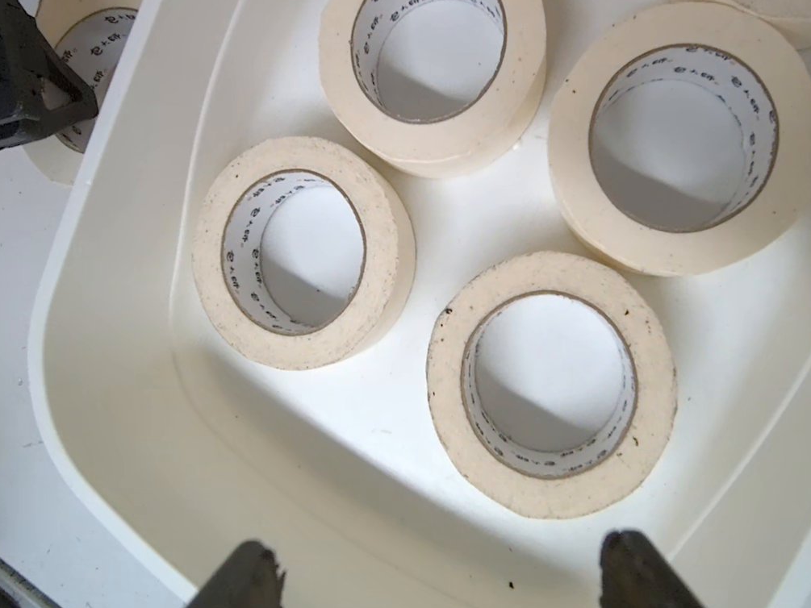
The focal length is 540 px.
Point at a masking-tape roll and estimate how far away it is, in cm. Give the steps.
Location: (291, 165)
Endpoints: (249, 150), (352, 354)
Span in the image = √((352 − 249)² + (354 − 150)²) = 229 px
Actual span ≈ 11.4 cm
Distance = focal length × actual span ÷ span in the image = 540 × 11.4 ÷ 229 = 26.9 cm
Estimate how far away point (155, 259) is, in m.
0.31
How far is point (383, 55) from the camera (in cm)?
31.3
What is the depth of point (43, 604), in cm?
34.4
